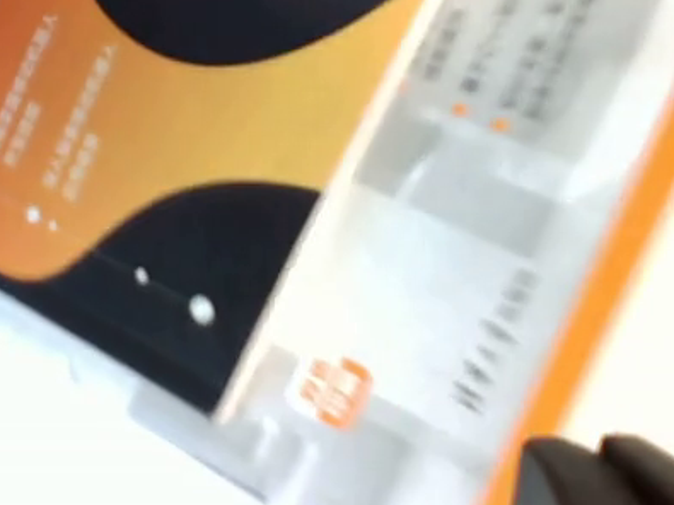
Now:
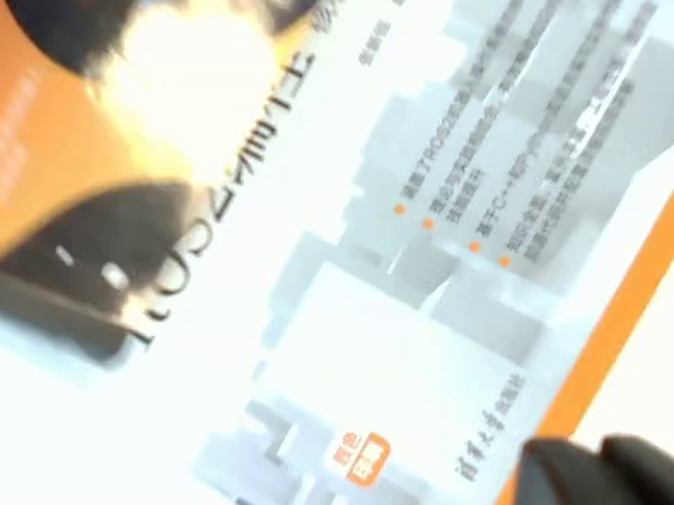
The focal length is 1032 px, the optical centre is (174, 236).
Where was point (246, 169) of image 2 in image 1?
hidden
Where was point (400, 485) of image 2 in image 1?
[382, 423]
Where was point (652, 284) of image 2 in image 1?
out of view
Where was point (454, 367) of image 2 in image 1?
[442, 268]
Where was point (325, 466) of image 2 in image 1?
[288, 404]
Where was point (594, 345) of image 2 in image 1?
[621, 223]
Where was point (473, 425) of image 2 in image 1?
[471, 339]
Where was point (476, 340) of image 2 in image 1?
[468, 231]
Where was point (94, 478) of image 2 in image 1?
[30, 439]
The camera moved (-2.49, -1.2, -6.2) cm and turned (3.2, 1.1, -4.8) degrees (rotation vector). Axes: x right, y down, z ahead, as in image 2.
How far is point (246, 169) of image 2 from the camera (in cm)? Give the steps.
Same point in image 1: hidden, so can't triangulate
Depth: about 30.8 cm
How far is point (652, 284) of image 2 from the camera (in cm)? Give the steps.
Same point in image 1: out of view, so can't triangulate
Depth: about 27.4 cm
